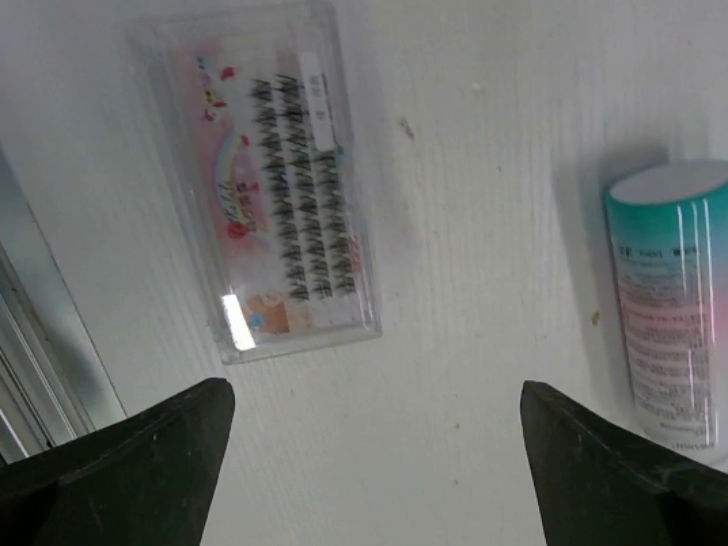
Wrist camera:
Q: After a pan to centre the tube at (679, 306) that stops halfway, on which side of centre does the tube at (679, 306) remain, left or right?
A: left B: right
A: B: right
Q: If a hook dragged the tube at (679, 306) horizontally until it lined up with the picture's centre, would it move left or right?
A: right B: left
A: B: left
